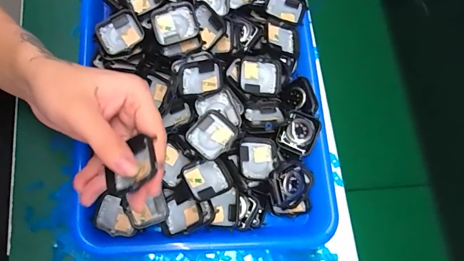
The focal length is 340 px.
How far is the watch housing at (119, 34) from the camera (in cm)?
33.7
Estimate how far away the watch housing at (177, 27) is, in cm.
33.2
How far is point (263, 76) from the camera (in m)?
0.33
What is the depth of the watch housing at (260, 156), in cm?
32.9
